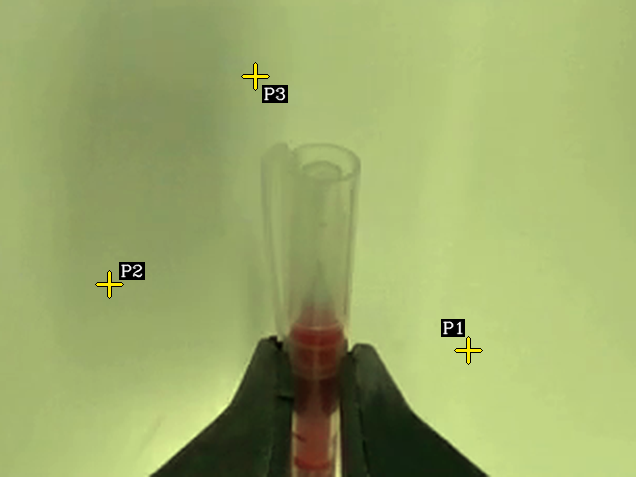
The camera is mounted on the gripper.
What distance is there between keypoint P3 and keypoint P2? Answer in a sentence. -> The direct distance between keypoint P3 and keypoint P2 works out to 102 millimetres.
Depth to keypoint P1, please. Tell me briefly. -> The camera depth at keypoint P1 is 352 millimetres.
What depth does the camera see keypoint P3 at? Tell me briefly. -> The camera depth at keypoint P3 is 336 millimetres.
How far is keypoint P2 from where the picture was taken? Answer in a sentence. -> Keypoint P2 has a depth from the camera of 328 millimetres.
